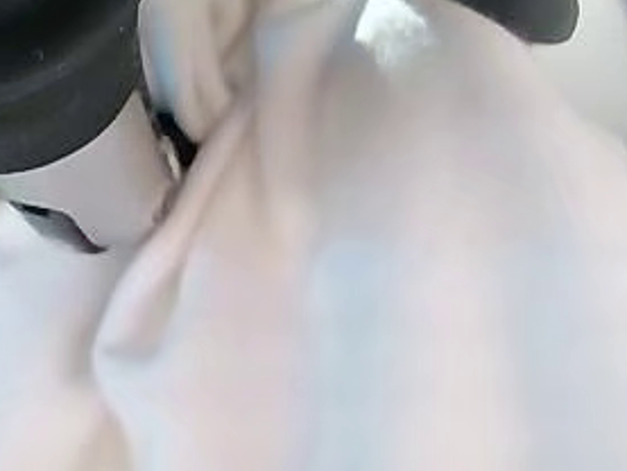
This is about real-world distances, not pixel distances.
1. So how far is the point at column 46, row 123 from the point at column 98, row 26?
0.013 metres.
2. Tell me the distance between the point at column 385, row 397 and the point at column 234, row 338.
0.019 metres.
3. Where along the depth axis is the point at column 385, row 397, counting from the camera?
0.085 metres.
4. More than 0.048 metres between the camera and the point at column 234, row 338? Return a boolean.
True
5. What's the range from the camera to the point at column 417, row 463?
0.083 metres.
